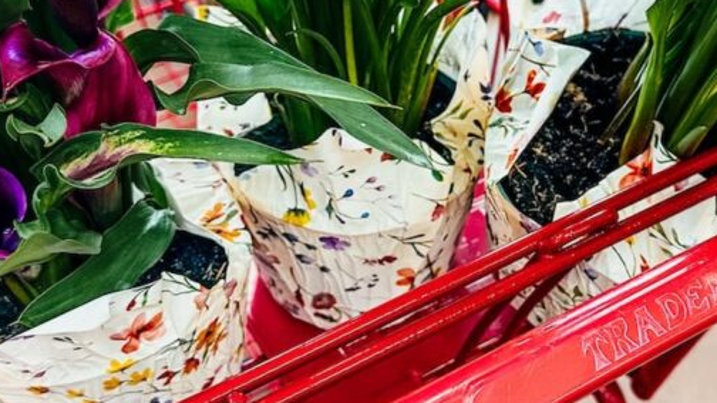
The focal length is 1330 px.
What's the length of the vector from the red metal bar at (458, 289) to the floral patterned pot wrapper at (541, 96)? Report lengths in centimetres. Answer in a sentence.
In the real scene, the red metal bar at (458, 289) and the floral patterned pot wrapper at (541, 96) are separated by 13.3 cm, point to point.
